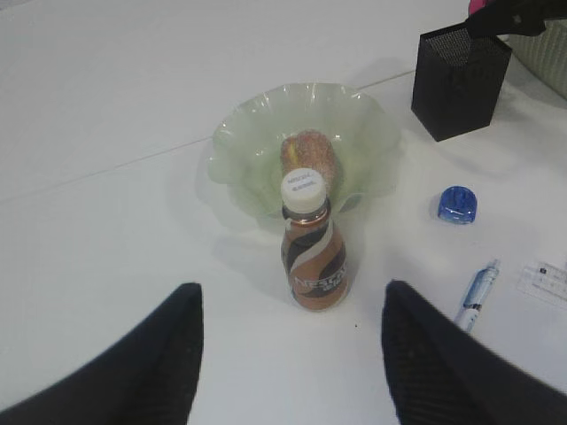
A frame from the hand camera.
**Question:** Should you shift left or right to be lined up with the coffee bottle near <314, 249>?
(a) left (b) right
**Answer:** (b) right

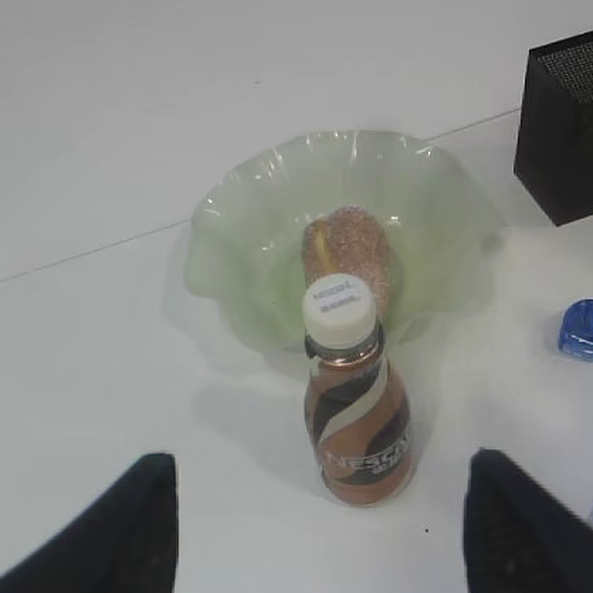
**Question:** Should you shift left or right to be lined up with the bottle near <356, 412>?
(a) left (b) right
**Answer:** (b) right

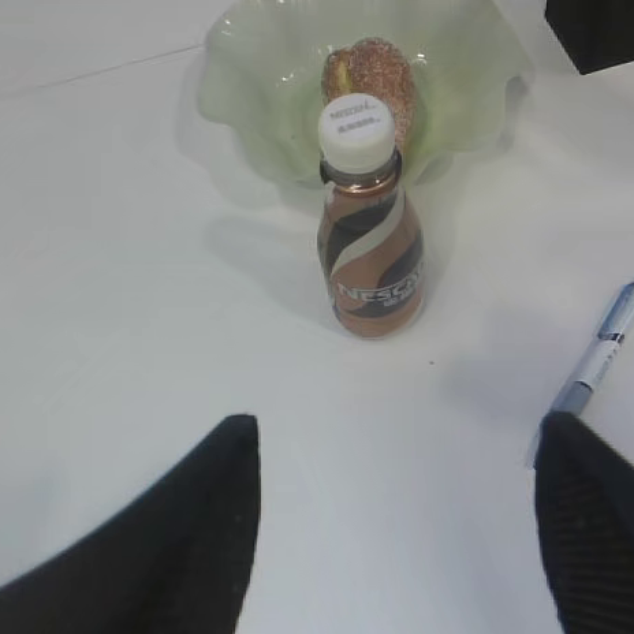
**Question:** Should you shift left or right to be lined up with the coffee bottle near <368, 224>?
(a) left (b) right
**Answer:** (a) left

